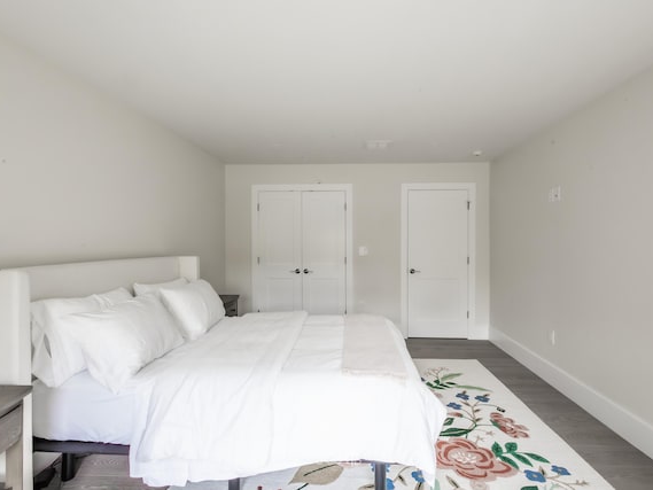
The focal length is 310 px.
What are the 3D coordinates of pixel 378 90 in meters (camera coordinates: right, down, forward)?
(0.36, -1.07, 2.12)

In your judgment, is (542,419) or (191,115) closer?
(542,419)

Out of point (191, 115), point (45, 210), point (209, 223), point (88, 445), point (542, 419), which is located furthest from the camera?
point (209, 223)

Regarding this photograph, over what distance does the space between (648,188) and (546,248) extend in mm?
1108

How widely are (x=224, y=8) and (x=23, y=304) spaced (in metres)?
1.58

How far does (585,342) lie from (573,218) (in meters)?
1.00

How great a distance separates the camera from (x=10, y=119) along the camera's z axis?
5.54 ft

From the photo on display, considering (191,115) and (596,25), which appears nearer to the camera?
(596,25)

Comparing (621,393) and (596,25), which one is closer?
(596,25)

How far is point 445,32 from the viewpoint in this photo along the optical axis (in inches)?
60.4

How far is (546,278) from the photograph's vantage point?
9.38 feet

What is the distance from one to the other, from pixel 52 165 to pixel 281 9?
163 centimetres

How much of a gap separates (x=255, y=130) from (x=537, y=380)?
3.56 meters

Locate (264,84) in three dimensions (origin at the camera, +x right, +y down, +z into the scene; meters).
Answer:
(-0.41, -1.08, 2.08)

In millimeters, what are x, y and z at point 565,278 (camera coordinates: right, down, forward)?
(2084, 290, 2602)

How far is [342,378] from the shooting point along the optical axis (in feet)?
5.11

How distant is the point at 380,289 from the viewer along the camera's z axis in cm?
420

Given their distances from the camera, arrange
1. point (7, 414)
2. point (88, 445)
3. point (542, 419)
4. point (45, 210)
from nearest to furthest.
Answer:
1. point (7, 414)
2. point (88, 445)
3. point (45, 210)
4. point (542, 419)

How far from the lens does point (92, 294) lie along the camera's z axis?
6.56 ft

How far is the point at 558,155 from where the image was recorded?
268 cm

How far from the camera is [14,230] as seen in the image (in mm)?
1711

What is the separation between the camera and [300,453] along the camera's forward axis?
1.49 metres

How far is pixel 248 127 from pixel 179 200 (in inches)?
41.0
